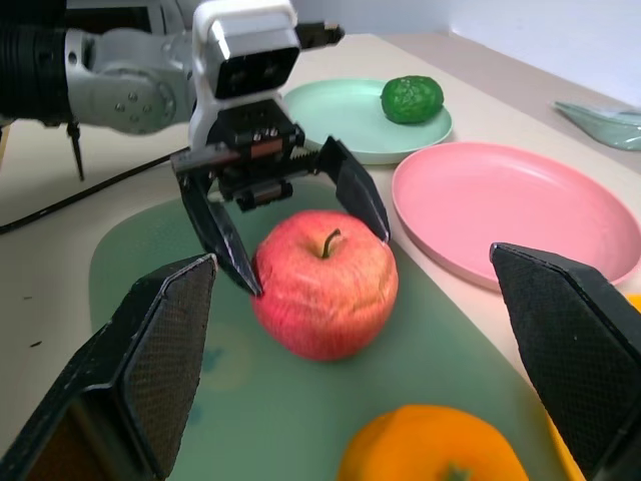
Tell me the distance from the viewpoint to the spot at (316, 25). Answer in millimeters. roughly 216 millimeters
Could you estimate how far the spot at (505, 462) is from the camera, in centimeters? roughly 14.3 centimeters
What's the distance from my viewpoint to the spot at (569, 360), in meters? roughly 0.071 meters
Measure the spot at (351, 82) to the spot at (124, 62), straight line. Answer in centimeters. roughly 33.5 centimeters
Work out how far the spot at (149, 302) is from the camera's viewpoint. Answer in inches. roughly 2.7 inches
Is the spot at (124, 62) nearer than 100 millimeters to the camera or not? no
